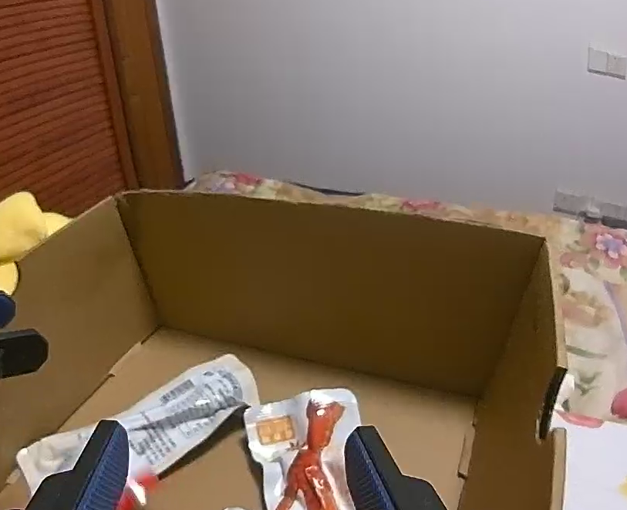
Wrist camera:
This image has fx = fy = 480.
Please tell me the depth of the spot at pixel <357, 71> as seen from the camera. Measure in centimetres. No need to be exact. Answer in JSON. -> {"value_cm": 189}
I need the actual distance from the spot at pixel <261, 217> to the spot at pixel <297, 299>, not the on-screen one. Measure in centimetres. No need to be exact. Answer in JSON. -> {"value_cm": 6}
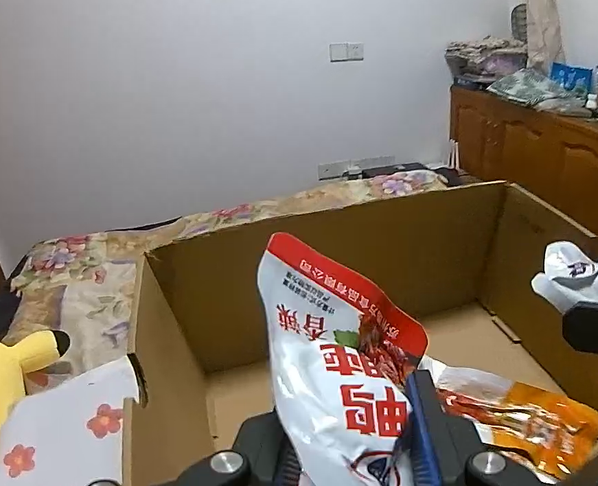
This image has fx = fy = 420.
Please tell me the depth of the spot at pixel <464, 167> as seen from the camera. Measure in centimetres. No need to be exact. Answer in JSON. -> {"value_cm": 213}
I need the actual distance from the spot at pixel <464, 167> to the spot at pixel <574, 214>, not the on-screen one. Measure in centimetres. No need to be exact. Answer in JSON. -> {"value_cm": 81}
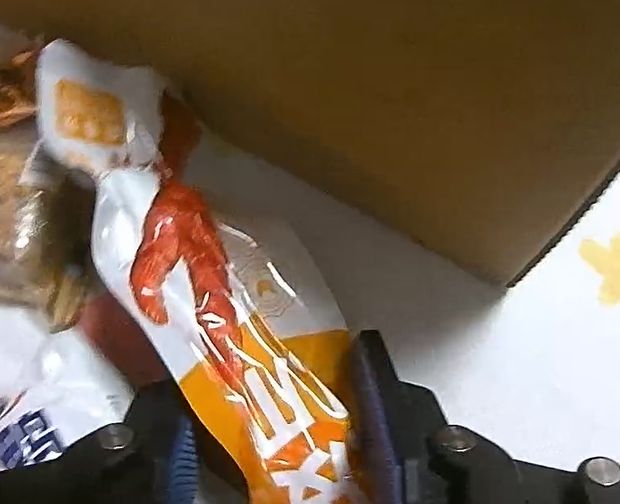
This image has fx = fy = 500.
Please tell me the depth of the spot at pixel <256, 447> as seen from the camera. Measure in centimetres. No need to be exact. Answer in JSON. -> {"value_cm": 10}
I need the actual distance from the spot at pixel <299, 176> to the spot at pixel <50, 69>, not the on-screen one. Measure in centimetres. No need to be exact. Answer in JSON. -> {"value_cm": 8}
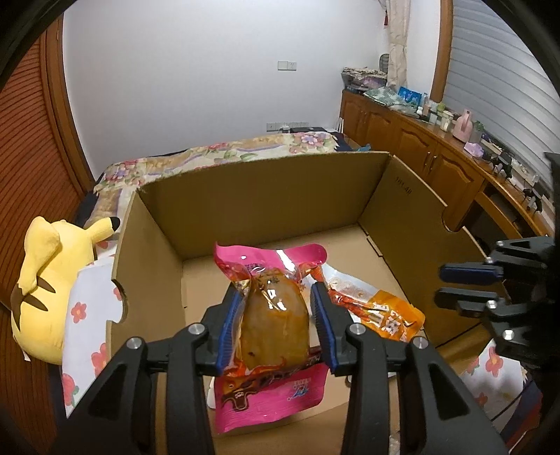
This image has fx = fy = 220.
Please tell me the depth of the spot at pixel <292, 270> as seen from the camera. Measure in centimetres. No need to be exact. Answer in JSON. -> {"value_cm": 12}
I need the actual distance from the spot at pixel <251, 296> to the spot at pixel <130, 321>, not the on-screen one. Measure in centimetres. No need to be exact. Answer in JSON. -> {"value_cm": 9}
